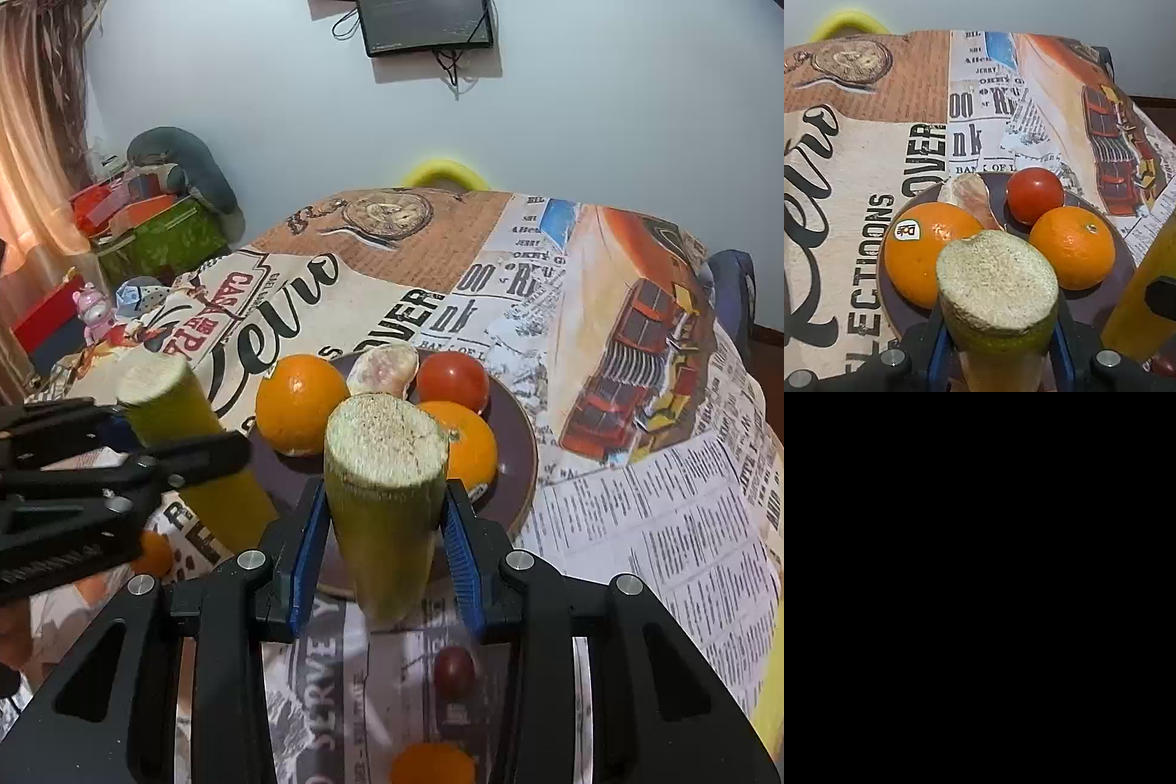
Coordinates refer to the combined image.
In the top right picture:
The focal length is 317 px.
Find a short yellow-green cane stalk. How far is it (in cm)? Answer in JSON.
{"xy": [997, 298], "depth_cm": 7.6}
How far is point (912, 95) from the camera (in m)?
0.392
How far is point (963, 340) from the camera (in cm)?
8.3
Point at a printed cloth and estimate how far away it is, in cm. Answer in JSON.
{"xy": [807, 195], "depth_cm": 24.9}
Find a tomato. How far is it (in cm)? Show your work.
Position in the image: (1035, 195)
Opposite edges: (1009, 210), (1057, 177)
Size in pixels = √((1057 − 1009)² + (210 − 177)²) = 58 px
Actual size ≈ 4.7 cm
Distance from the camera = focal length × actual size / size in pixels = 317 × 4.7 / 58 = 25.7 cm
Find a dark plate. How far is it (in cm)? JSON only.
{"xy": [1087, 311], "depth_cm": 22.1}
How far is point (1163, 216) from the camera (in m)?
0.304
